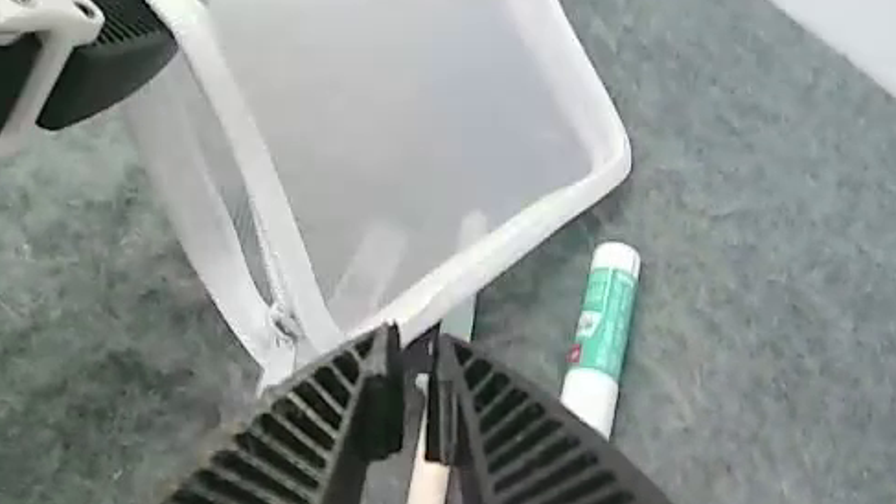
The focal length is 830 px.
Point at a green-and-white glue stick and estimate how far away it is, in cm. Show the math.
Position in the image: (602, 328)
Edges: (577, 333), (626, 342)
Size in the image = sqrt((626 - 577)^2 + (342 - 333)^2) = 50 px
True size ≈ 2.0 cm
Depth = focal length * true size / size in the image = 830 * 2.0 / 50 = 33.2 cm
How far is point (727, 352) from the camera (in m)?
0.380
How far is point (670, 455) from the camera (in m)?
0.337
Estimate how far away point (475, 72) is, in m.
0.380
